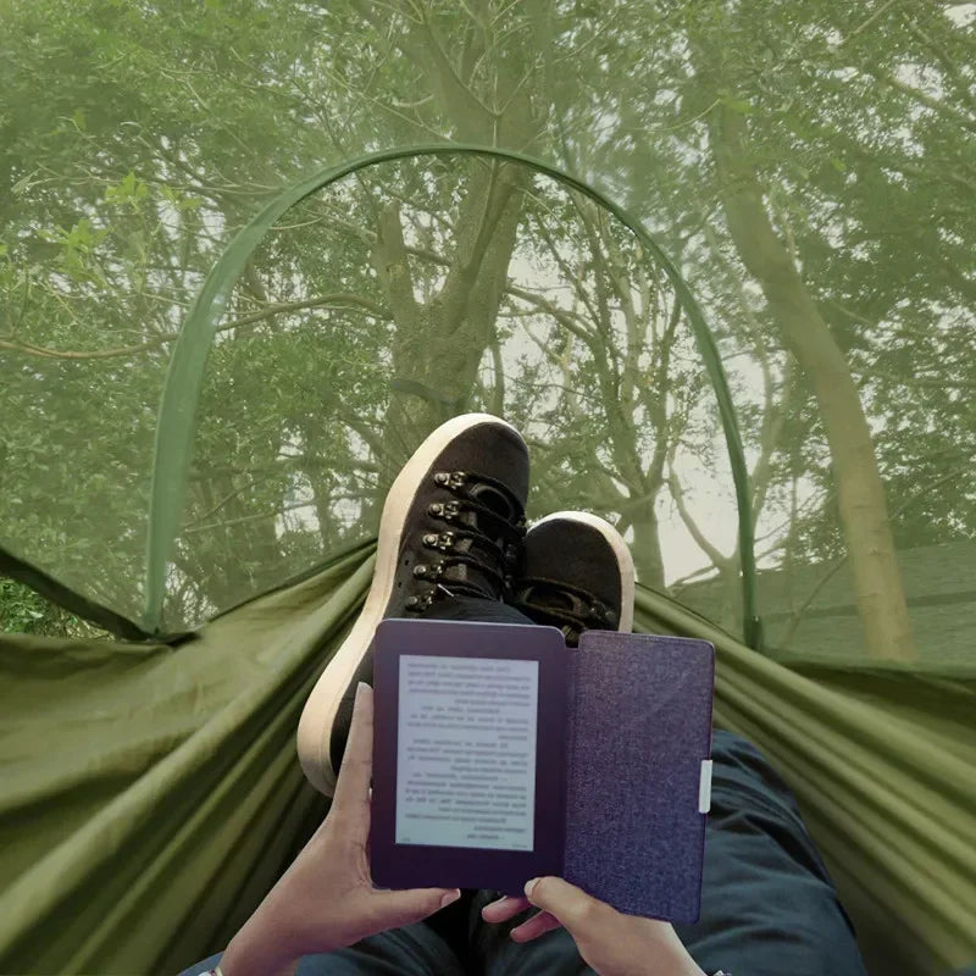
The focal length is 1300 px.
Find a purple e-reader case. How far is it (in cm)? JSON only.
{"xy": [575, 744], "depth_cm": 76.5}
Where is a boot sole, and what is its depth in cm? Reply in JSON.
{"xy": [375, 608], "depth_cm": 100.8}
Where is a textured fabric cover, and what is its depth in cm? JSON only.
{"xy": [638, 770], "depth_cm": 75.7}
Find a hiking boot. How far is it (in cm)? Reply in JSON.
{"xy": [426, 560], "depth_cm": 103.7}
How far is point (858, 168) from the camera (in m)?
1.090
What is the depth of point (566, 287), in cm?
118.9
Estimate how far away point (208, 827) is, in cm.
91.9
